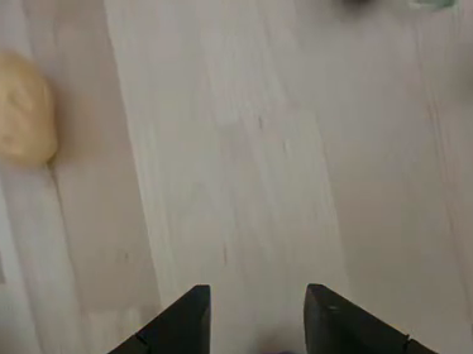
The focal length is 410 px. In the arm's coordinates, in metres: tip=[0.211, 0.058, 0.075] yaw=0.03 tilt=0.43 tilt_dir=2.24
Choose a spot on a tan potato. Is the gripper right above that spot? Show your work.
Tan potato: at (10, 104)
Going straight down, the gripper lands at: (293, 271)
Error right in the picture ≈ -0.131 m
Error up in the picture ≈ 0.081 m
Picture right, in the arm's axes = (cos(yaw), sin(yaw)) = (cos(0.03), sin(0.03)) = (1.000, 0.030)
Picture up, in the arm's axes = (-sin(yaw), cos(yaw)) = (-0.030, 1.000)
Move = error right * picture right + error up * picture up = -0.131 * (1.000, 0.030) + 0.081 * (-0.030, 1.000) = (-0.133, 0.077) m
Target = tip + move = (0.211, 0.058) + (-0.133, 0.077) = (0.078, 0.135) m
Distance to move = sqrt((-0.133)^2 + 0.077^2) = 0.154 m
Lined up (within 0.02 m)? 0.154 >= 0.02, so no
